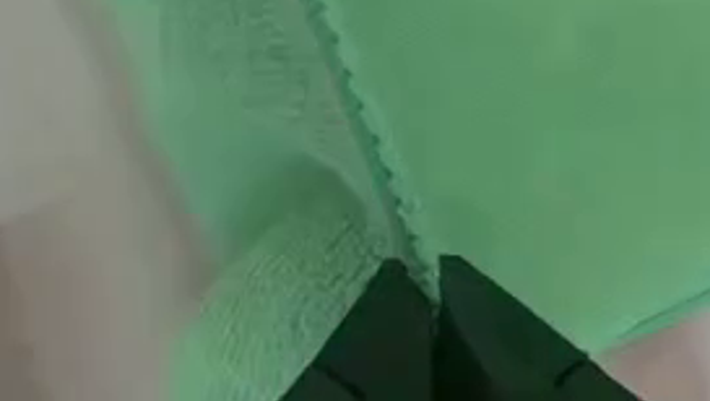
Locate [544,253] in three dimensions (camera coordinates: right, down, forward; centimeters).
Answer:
(4.4, 1.2, 19.9)

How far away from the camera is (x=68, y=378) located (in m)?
0.19

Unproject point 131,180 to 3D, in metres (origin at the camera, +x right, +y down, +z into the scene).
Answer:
(-0.050, -0.005, 0.188)

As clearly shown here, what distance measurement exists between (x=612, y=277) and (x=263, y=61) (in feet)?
0.31

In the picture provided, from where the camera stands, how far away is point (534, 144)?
194 millimetres

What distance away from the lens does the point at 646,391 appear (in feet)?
0.69

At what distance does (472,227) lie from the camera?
0.641ft

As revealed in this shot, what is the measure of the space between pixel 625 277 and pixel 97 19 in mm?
135

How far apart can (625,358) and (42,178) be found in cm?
14.3

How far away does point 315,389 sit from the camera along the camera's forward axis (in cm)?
7.0

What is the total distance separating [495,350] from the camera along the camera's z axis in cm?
7.9

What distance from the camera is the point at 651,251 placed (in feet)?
0.67

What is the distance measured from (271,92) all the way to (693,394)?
4.99 inches

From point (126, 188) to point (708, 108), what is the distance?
0.447 ft

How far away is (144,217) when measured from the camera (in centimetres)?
19.0

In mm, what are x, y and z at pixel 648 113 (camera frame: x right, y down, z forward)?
(68, -21, 197)

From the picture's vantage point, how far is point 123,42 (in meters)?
0.18
